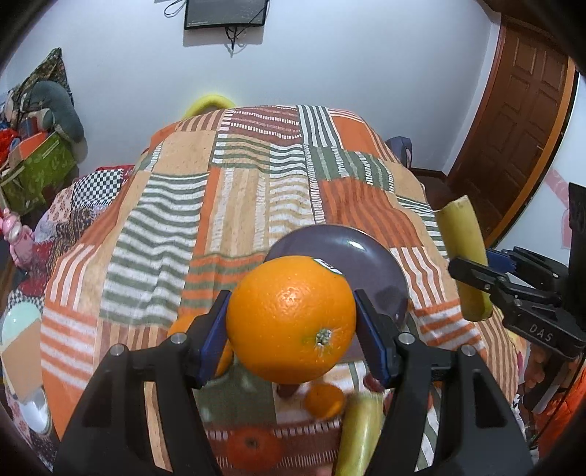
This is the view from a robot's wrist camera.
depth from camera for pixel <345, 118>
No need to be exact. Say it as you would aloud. Twenty-four inches.
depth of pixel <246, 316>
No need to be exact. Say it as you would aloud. Three inches.
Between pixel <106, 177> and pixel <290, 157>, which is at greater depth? Pixel <106, 177>.
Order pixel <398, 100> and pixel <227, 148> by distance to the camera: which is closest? Pixel <227, 148>.
